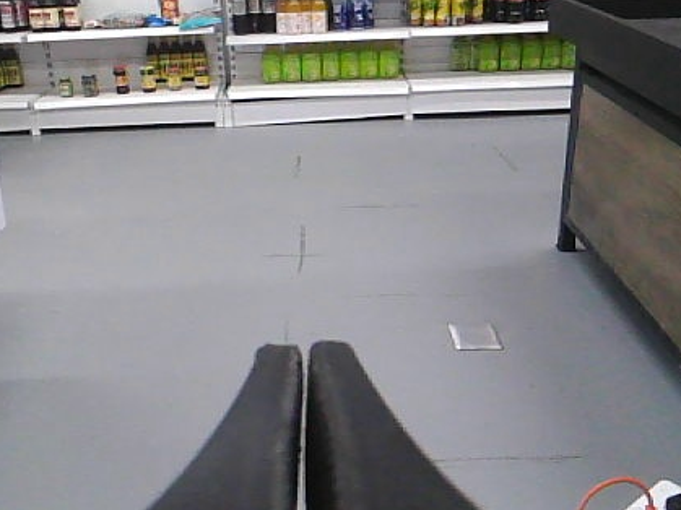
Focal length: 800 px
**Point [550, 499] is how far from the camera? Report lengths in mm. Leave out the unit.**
1514

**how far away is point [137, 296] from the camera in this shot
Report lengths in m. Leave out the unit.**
2.277

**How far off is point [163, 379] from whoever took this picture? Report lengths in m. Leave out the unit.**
1.891

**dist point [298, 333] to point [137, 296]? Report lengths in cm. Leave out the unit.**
51.7

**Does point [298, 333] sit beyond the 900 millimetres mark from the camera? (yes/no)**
Yes.

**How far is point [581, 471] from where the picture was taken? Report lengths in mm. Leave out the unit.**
1581

